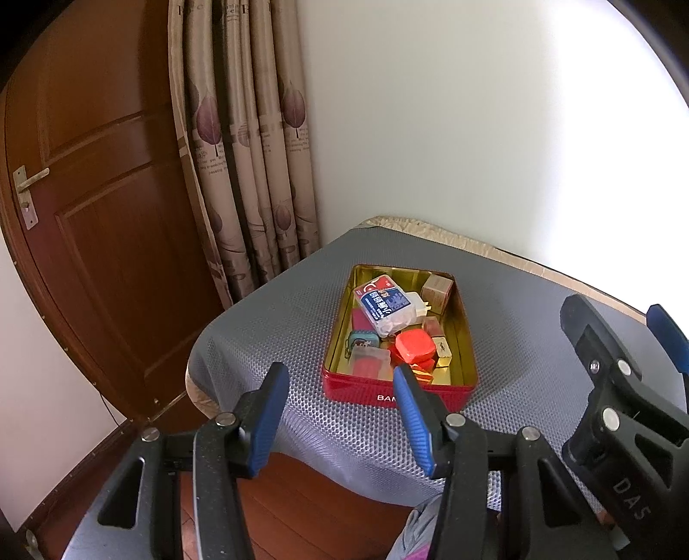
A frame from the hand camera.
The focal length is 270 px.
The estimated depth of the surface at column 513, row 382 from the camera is 31 cm.
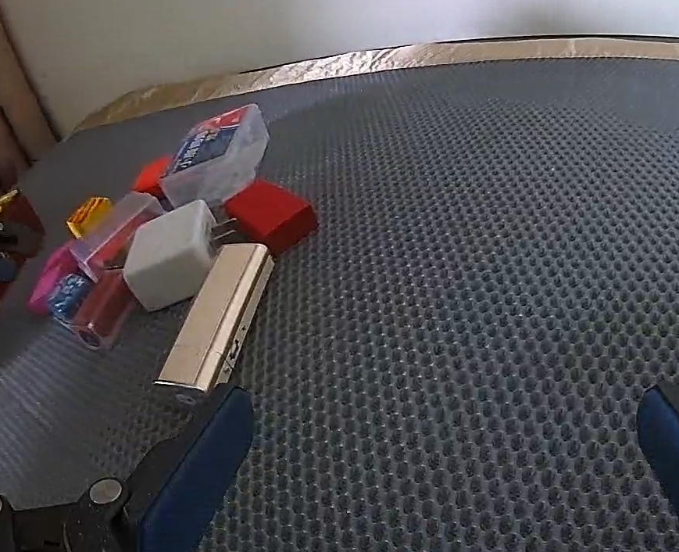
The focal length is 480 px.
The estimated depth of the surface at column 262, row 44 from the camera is 55 cm.
